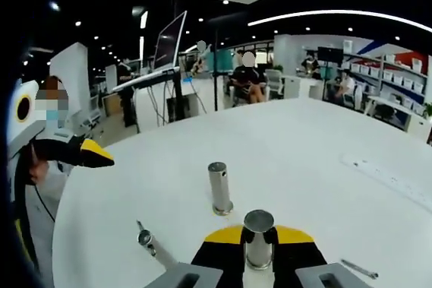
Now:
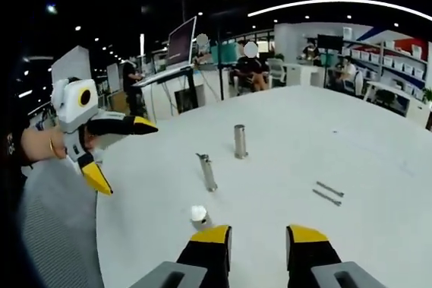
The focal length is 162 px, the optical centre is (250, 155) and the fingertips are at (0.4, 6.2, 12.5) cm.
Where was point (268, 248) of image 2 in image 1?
out of view
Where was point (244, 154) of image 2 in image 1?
[227, 208]
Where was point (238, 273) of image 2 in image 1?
out of view
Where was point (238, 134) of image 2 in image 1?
[216, 180]
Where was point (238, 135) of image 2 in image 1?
[217, 181]
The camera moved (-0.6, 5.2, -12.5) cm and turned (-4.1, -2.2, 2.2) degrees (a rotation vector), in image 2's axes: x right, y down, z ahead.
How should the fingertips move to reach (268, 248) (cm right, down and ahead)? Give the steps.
Same point in image 1: out of view, so can't triangulate
Depth by eye ~ 16.6 cm
Right of the camera ~ 2.1 cm
Down from the camera ~ 11.0 cm
From the fingertips = (right, down, depth) - fingertips = (2.1, 11.0, 16.6) - (0.4, 6.2, 12.5) = (1.7, 4.8, 4.1) cm
Would closing now pinch that exact spot? no
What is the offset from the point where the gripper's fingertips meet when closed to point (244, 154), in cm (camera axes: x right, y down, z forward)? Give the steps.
Same point in image 1: (227, 208)
Lens distortion: small
Corrected for the turn = (227, 208) rotated by (4.1, 2.2, -2.2) degrees = (235, 196)
Parallax in y = 196 - 154 = 42 px
Pixels from centre = 196 - 155 = 41 px
Depth = (focal length * move down - pixels from centre * move ahead) / parallax = (162 * 5.2 - 41 * (-12.5)) / 42 = (842.4 - (-512.5)) / 42 = 1354.9 / 42 = 32.3 cm
Right of the camera = (x - centre x) * depth / focal length = (244 - 250) * 32.3 / 162 = -1.2 cm
Down from the camera = (y - centre y) * depth / focal length = (154 - 155) * 32.3 / 162 = -0.2 cm
From the fingertips = (right, down, depth) - fingertips = (-1.2, -0.2, 32.3) - (0.4, 6.2, 12.5) = (-1.6, -6.4, 19.8) cm
Would closing now pinch that exact spot? no
